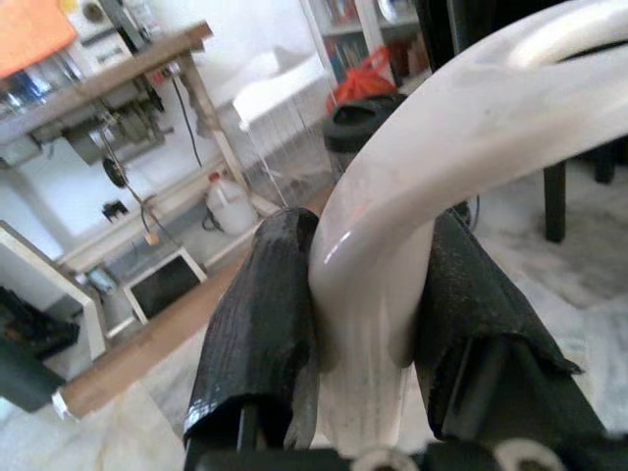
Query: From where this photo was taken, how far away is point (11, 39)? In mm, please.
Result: 910 mm
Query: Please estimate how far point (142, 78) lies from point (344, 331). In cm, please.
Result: 117.5 cm
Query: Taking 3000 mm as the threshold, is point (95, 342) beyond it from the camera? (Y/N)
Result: N
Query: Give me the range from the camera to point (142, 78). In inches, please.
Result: 41.5 in
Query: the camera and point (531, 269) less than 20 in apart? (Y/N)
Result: N
